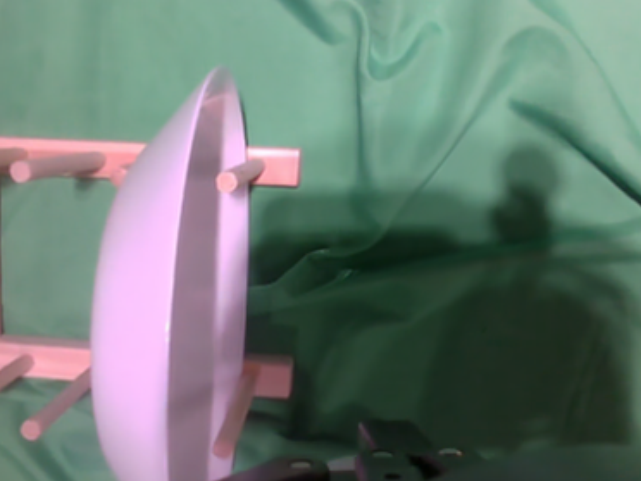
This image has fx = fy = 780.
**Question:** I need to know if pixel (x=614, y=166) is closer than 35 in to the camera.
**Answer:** yes

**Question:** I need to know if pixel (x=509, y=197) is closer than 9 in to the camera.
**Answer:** no

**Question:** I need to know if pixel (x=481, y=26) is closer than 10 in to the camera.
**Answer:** no

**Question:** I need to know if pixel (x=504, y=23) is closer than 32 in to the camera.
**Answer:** yes

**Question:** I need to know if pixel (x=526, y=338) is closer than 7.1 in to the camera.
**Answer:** no

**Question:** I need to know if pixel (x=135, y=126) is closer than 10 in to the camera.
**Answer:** no

